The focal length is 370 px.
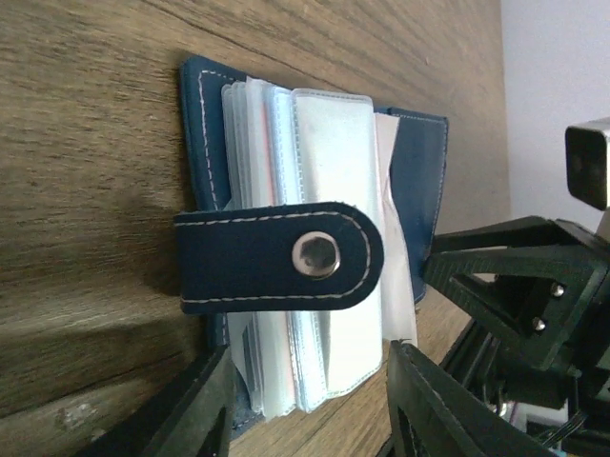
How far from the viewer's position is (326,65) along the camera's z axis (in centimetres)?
15.6

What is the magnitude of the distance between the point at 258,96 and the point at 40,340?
0.239 ft

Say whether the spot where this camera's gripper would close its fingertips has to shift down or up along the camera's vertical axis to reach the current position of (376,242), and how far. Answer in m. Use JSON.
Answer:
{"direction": "up", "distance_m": 0.033}

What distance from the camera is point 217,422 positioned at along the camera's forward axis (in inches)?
3.26

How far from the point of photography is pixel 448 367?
300 mm

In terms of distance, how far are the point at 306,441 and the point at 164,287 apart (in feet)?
0.284

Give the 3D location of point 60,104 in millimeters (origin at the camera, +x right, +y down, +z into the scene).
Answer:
(-49, -25, 73)

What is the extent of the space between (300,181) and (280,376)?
5.6 centimetres

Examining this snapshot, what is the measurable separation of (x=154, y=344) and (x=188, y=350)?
0.034 feet

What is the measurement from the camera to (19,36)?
6.8cm

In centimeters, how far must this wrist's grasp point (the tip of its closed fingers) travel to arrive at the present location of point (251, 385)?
2.0

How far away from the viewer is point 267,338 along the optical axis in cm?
10.2

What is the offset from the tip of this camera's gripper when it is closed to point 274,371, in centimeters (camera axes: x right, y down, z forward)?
(-1.0, 0.4, 0.9)

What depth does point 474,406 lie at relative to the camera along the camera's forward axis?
0.199 feet

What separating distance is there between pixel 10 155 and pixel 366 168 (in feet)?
0.325

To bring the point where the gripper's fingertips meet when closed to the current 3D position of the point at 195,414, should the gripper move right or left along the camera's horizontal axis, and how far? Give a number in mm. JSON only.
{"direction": "left", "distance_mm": 21}

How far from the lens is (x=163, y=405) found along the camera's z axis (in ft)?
0.206

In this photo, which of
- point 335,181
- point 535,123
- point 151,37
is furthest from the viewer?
point 535,123

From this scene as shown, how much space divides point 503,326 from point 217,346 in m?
0.165

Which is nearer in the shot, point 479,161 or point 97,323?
point 97,323

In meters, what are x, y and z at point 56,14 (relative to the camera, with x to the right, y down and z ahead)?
(-0.050, -0.043, 0.073)

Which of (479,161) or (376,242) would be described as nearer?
(376,242)

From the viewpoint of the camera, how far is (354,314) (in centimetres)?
12.6

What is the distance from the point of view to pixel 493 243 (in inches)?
8.87

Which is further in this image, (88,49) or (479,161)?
(479,161)

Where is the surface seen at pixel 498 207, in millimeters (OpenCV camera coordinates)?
(273, -36, 533)

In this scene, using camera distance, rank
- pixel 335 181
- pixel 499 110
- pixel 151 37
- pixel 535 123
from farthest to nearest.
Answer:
pixel 535 123
pixel 499 110
pixel 335 181
pixel 151 37
